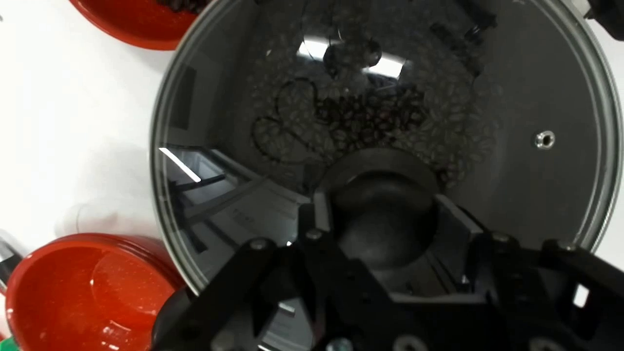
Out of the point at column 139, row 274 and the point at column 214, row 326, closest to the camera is the point at column 214, row 326.
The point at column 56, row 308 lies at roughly 33 cm from the camera.
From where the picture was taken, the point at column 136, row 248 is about 28 cm away.
